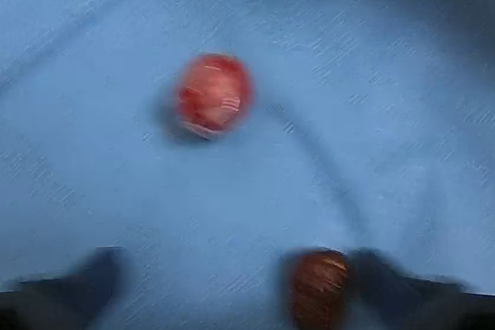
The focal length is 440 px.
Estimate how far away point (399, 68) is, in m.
0.168
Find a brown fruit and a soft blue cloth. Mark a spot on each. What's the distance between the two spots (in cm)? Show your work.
Brown fruit: at (319, 277), depth: about 13.6 cm
Soft blue cloth: at (443, 115), depth: about 16.0 cm
Gap across the image: about 7.7 cm
Depth gap = 16.0 - 13.6 = 2.4 cm
Distance = sqrt(gap across the image^2 + depth gap^2) = sqrt(7.7^2 + 2.4^2) = 8.1 cm
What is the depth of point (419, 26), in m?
0.174
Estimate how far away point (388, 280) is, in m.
0.111
